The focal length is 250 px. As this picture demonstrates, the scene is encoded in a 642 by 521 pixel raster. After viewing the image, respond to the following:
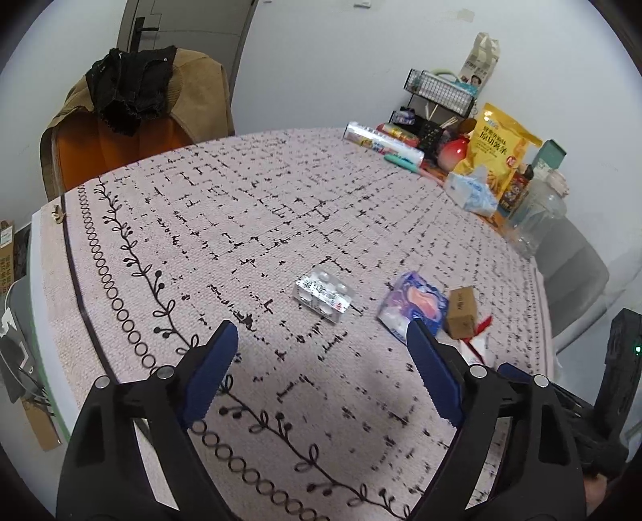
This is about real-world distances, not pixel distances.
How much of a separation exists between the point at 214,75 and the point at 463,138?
0.73 metres

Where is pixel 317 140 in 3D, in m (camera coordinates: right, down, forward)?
(-0.007, -0.253, 0.493)

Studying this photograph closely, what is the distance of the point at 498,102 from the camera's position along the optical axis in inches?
24.73

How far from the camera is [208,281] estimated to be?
18.3cm

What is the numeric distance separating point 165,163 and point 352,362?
0.34 metres

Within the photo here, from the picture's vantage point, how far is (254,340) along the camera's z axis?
0.16 meters

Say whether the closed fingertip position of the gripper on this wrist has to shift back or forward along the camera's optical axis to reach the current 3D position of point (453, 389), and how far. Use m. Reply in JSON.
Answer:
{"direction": "back", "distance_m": 0.066}

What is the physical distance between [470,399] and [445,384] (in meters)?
0.01

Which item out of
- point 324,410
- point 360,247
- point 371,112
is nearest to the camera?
point 324,410

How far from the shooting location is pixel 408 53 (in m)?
0.74

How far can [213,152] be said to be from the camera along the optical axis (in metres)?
0.34

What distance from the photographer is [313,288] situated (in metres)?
0.20

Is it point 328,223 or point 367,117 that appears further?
point 367,117

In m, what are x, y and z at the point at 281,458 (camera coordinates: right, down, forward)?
(-0.024, 0.121, 0.109)

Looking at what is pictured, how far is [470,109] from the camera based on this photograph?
0.62 metres

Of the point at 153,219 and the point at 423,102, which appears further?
the point at 423,102

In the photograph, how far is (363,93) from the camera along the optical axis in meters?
0.95

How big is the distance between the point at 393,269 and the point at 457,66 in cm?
98.5

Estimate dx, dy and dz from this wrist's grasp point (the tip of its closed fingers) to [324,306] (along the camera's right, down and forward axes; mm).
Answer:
(3, 5, 64)

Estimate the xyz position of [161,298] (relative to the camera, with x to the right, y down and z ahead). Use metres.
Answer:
(-0.121, 0.032, 0.158)

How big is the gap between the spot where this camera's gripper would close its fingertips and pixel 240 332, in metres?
0.07

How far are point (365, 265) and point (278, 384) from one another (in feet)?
0.49

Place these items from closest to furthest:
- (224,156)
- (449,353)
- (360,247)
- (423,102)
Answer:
1. (449,353)
2. (360,247)
3. (224,156)
4. (423,102)

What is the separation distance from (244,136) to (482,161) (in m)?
0.63

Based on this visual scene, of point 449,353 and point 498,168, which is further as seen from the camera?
point 498,168

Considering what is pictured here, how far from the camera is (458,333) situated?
0.21 meters

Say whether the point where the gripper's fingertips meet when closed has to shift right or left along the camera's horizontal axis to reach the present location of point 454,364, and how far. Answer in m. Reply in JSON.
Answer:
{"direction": "right", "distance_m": 0.049}
